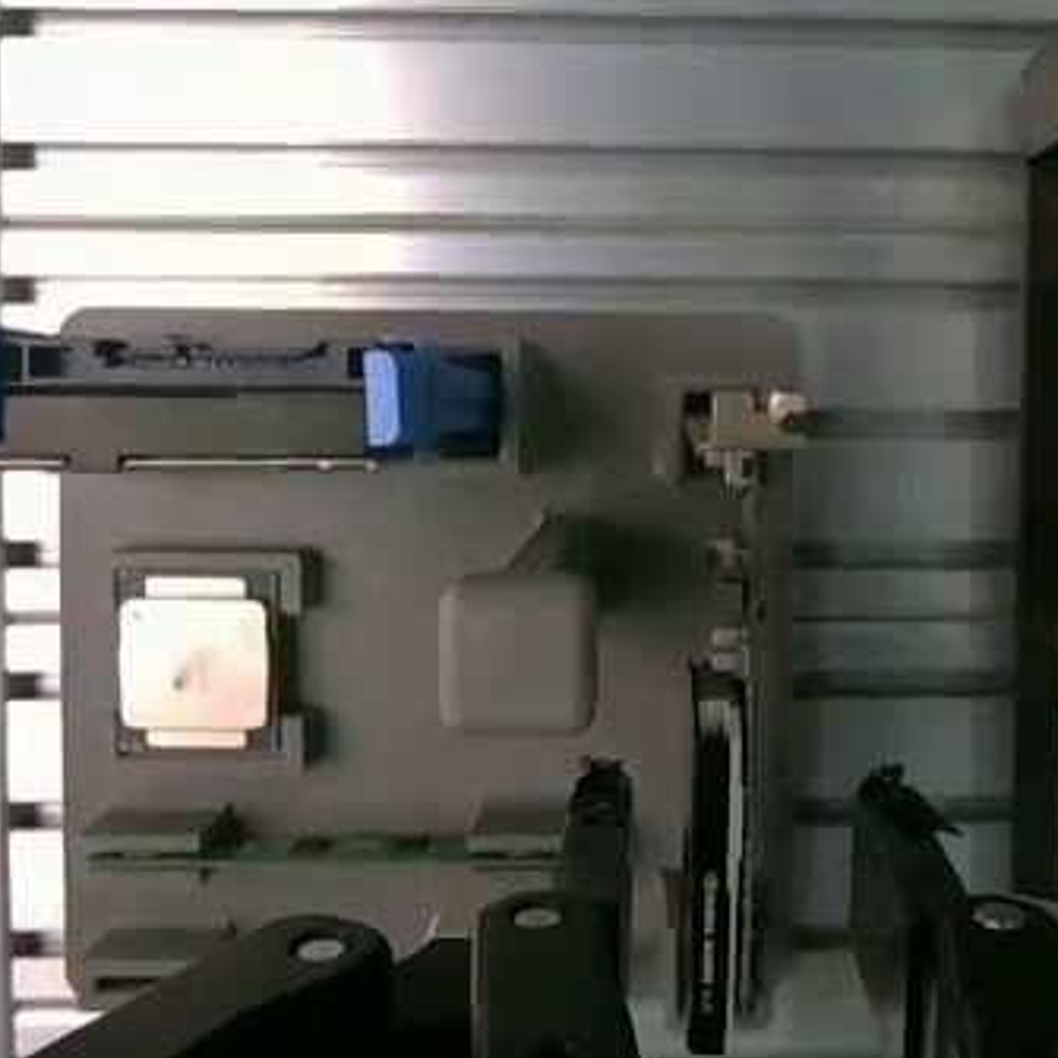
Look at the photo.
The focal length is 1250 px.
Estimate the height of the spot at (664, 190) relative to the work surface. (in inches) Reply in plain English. Measured up from the work surface, the spot at (664, 190) is at 0 in.
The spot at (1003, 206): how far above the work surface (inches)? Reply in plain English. The spot at (1003, 206) is 0 in above the work surface.
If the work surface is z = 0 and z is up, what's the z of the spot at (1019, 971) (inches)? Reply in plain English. Relative to the work surface, the height of the spot at (1019, 971) is 11 in.
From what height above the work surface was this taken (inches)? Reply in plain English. The lens's height over the work surface is 15 in.
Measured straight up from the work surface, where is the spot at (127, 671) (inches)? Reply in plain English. Relative to the work surface, the height of the spot at (127, 671) is 1 in.
